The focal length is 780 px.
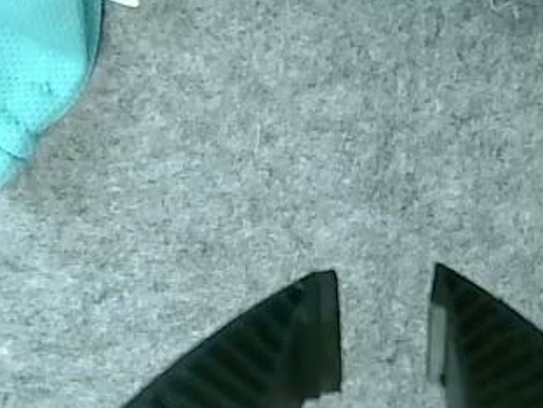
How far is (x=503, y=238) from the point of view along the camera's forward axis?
19.8 cm

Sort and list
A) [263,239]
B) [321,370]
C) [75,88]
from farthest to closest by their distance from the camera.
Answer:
[263,239]
[75,88]
[321,370]

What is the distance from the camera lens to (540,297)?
20.5cm

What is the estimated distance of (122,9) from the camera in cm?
17.7

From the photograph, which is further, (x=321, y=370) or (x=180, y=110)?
(x=180, y=110)

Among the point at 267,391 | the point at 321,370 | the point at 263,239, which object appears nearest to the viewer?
the point at 267,391

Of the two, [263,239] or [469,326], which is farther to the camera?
[263,239]

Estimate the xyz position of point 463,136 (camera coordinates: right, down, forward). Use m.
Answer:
(0.046, -0.016, 0.185)

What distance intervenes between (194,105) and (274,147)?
0.83 inches

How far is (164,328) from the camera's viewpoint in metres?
0.218

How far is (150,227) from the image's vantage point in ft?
0.668

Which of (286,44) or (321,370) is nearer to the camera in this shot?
(321,370)

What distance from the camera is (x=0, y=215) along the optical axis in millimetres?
205

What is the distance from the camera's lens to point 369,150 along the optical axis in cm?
18.9

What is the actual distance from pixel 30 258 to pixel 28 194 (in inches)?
0.74

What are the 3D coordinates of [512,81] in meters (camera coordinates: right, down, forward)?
(0.056, -0.029, 0.178)

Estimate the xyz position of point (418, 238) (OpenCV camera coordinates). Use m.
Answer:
(0.038, 0.009, 0.200)

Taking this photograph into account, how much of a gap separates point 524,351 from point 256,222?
0.102 m

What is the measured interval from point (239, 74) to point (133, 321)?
0.076 metres

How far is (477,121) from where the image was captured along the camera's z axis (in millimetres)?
183

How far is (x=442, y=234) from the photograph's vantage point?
0.199 meters

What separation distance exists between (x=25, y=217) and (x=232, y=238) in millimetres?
50

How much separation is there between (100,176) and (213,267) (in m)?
0.036
